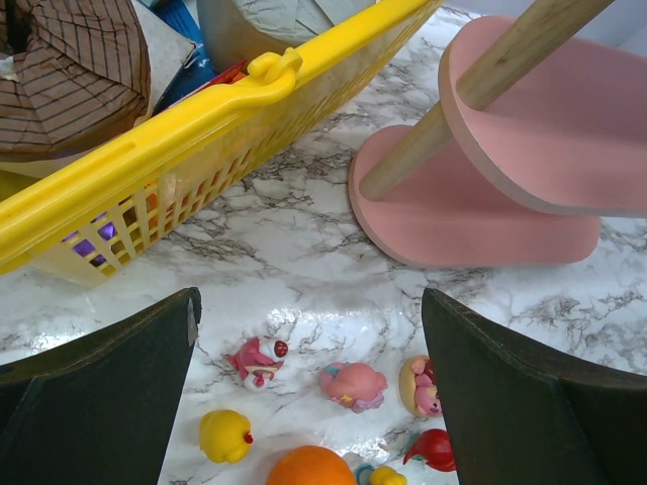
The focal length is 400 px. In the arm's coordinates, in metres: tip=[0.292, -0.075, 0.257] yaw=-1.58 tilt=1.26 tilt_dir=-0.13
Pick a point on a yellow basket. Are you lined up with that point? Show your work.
Yellow basket: at (149, 179)
Going straight down, the gripper lands at: (224, 355)
Error right in the picture ≈ -0.063 m
Error up in the picture ≈ 0.046 m
Picture right, in the arm's axes = (cos(yaw), sin(yaw)) = (cos(-1.58), sin(-1.58)) = (-0.009, -1.000)
Picture up, in the arm's axes = (-sin(yaw), cos(yaw)) = (1.000, -0.009)
Move = error right · picture right + error up · picture up = -0.063 · (-0.009, -1.000) + 0.046 · (1.000, -0.009) = (0.047, 0.063) m
Target = tip + move = (0.292, -0.075) + (0.047, 0.063) = (0.339, -0.012) m
Distance to move = √(0.047² + 0.063²) = 0.079 m
Lined up (within 0.02 m)? 0.079 ≥ 0.02, so no
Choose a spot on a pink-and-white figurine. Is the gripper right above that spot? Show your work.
Pink-and-white figurine: at (261, 356)
Going straight down, the gripper lands at: (224, 355)
Error right in the picture ≈ 0.023 m
Error up in the picture ≈ -0.005 m
Picture right, in the arm's axes = (cos(yaw), sin(yaw)) = (cos(-1.58), sin(-1.58)) = (-0.009, -1.000)
Picture up, in the arm's axes = (-sin(yaw), cos(yaw)) = (1.000, -0.009)
Move = error right · picture right + error up · picture up = 0.023 · (-0.009, -1.000) + (-0.005) · (1.000, -0.009) = (-0.005, -0.023) m
Target = tip + move = (0.292, -0.075) + (-0.005, -0.023) = (0.287, -0.098) m
Distance to move = √((-0.005)² + (-0.023)²) = 0.024 m
Lined up (within 0.02 m)? 0.024 ≥ 0.02, so no
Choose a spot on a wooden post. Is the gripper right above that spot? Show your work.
Wooden post: at (549, 22)
Going straight down, the gripper lands at: (224, 355)
Error right in the picture ≈ 0.131 m
Error up in the picture ≈ 0.163 m
Picture right, in the arm's axes = (cos(yaw), sin(yaw)) = (cos(-1.58), sin(-1.58)) = (-0.009, -1.000)
Picture up, in the arm's axes = (-sin(yaw), cos(yaw)) = (1.000, -0.009)
Move = error right · picture right + error up · picture up = 0.131 · (-0.009, -1.000) + 0.163 · (1.000, -0.009) = (0.162, -0.132) m
Target = tip + move = (0.292, -0.075) + (0.162, -0.132) = (0.454, -0.207) m
Distance to move = √(0.162² + (-0.132)²) = 0.209 m
Lined up (within 0.02 m)? 0.209 ≥ 0.02, so no
